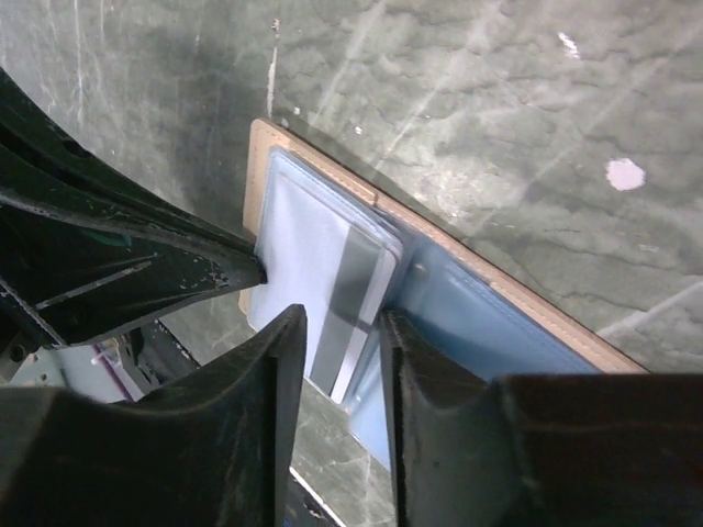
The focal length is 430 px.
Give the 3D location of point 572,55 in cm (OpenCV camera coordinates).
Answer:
(4.6, -4.4, 9.1)

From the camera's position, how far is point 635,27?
0.273 ft

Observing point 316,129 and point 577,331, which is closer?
point 577,331

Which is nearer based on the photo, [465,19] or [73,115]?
[465,19]

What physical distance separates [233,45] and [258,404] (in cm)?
14.6

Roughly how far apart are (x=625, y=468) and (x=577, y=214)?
8.3cm

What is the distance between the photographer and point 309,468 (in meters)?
0.240

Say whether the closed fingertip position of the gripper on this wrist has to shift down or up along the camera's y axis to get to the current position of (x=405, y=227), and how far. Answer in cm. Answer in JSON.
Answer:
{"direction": "up", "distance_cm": 2.7}

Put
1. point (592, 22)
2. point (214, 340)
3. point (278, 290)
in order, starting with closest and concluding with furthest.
point (592, 22)
point (278, 290)
point (214, 340)

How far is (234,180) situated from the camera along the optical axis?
193mm

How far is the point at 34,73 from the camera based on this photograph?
0.323 m

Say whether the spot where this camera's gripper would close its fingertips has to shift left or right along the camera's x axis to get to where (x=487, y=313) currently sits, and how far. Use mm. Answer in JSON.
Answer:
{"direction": "right", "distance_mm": 39}

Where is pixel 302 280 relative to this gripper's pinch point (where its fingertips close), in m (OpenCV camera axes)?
(-0.018, -0.009, 0.013)

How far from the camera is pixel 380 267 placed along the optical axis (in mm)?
136

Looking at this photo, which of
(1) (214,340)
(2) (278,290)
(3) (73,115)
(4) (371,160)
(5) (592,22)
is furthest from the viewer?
(3) (73,115)

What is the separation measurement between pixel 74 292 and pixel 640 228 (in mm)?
178

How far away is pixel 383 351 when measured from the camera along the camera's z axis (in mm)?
98

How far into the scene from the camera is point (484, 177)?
0.374 ft

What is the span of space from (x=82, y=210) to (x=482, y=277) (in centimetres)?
13.0

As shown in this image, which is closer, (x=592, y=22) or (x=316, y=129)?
(x=592, y=22)

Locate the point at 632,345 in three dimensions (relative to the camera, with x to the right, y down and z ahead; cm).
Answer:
(6.6, 2.1, 10.3)

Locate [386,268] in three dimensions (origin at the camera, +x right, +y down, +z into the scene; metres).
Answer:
(0.008, 0.002, 0.135)

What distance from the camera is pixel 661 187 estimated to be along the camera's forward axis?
0.089m

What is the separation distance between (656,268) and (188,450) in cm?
9.9

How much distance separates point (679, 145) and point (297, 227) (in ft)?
0.367

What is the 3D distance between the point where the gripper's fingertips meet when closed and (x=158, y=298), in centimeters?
8.2

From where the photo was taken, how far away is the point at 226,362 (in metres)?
0.091
